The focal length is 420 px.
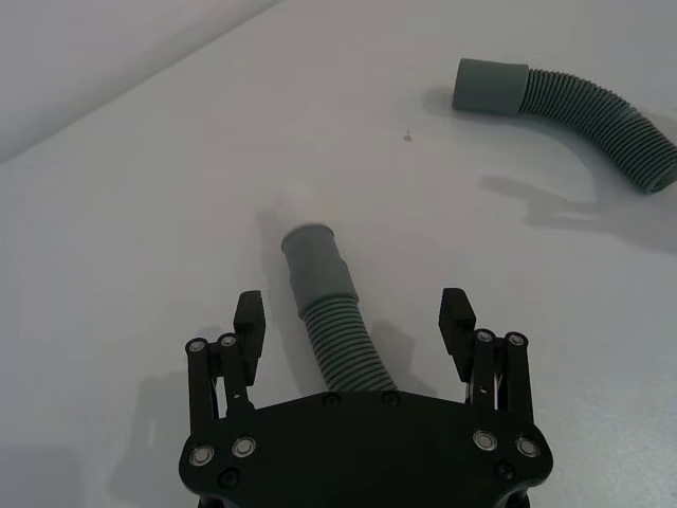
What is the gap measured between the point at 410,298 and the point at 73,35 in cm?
23.3

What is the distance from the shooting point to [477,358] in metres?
0.132

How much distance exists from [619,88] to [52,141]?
14.01 inches

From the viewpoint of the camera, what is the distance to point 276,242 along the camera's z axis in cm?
19.7

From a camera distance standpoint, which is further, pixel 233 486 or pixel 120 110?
pixel 120 110

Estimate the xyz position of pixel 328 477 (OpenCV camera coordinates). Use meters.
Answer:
(-0.002, 0.048, 0.090)

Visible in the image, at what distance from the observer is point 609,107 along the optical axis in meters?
0.226

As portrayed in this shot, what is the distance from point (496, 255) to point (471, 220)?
0.074 feet

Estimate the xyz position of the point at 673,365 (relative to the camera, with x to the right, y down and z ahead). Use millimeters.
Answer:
(146, 48, 180)

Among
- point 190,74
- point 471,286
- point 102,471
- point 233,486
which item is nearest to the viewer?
point 233,486

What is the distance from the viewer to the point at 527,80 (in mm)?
236

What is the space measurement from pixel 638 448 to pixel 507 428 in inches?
4.12

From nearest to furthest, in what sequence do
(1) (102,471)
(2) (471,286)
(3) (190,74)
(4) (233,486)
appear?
(4) (233,486) < (1) (102,471) < (2) (471,286) < (3) (190,74)

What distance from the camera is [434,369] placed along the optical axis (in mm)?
171

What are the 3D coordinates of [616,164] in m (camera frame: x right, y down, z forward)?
(0.156, -0.051, 0.230)

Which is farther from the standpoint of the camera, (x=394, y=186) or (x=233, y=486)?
(x=394, y=186)

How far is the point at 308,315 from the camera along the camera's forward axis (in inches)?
6.44

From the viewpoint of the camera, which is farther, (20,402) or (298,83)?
(298,83)

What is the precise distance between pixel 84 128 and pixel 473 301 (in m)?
0.222

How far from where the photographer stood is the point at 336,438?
9.9 cm

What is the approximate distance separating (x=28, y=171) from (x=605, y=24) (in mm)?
411

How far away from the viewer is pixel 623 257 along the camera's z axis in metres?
0.209

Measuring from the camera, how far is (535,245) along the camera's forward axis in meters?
0.210
